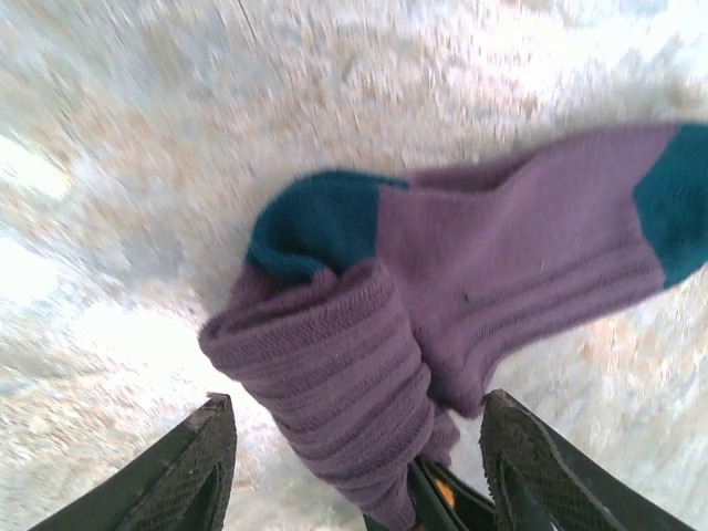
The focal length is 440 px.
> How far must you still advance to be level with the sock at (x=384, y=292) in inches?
1.3 inches
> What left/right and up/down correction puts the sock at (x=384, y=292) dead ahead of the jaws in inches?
Right: 0.3 inches and up: 0.5 inches
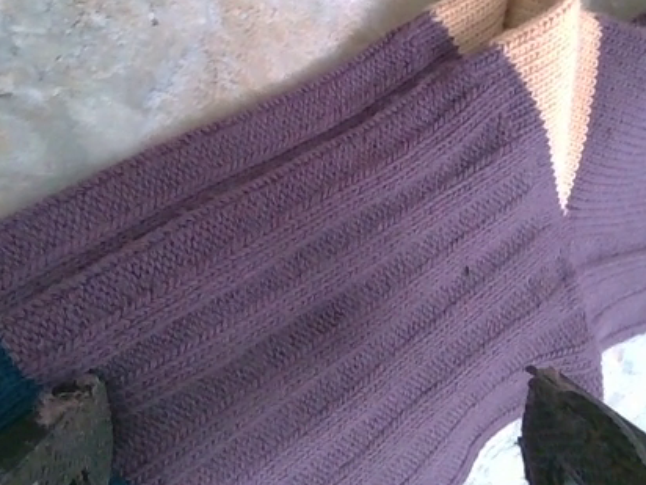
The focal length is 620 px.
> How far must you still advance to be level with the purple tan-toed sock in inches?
0.8 inches
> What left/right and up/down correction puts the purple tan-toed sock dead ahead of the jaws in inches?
Left: 0.0 inches and up: 0.3 inches
